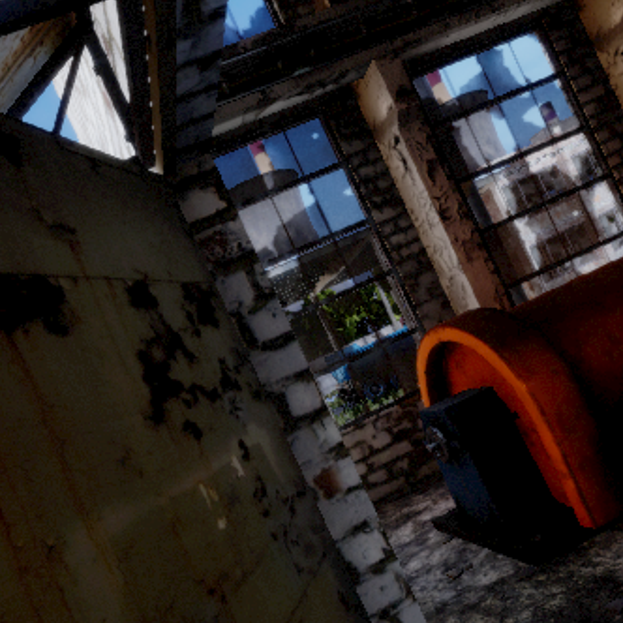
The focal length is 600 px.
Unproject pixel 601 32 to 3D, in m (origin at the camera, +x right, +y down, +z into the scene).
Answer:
(5.05, -4.78, 12.14)

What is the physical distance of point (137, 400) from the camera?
2.20 m

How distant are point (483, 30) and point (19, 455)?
37.8 ft

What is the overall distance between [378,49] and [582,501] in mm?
7559

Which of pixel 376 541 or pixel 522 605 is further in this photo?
pixel 522 605

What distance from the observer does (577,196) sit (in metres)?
34.9

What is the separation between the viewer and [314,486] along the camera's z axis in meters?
3.37

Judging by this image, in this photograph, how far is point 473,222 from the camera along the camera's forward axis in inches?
440

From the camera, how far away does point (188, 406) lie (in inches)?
99.6

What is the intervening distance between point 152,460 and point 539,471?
525cm

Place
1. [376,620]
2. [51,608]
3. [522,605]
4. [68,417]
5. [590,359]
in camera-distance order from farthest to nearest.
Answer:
[590,359] > [522,605] > [376,620] > [68,417] > [51,608]

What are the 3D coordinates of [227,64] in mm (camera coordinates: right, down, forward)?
(-1326, -3622, 9635)

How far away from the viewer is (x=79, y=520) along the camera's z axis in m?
1.63

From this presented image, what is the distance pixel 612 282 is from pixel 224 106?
19.4 feet

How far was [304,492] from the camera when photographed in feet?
10.7

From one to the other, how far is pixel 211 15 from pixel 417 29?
8.85m

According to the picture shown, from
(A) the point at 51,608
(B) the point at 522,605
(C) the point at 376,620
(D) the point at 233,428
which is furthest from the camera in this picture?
(B) the point at 522,605

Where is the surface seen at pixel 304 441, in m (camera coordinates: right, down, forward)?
(-0.05, 0.77, 3.41)

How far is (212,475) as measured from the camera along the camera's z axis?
2440mm

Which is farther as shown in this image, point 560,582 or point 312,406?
point 560,582

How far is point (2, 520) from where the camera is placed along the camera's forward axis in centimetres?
139

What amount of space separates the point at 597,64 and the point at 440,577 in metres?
10.2

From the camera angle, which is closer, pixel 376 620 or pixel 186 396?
pixel 186 396
